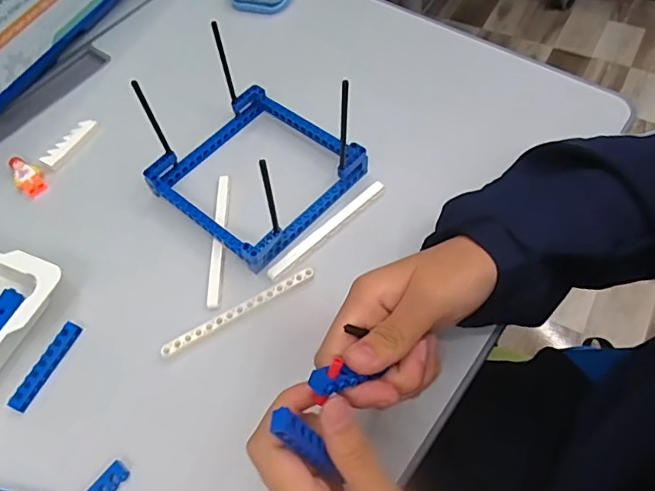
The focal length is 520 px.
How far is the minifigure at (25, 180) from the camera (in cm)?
44.3
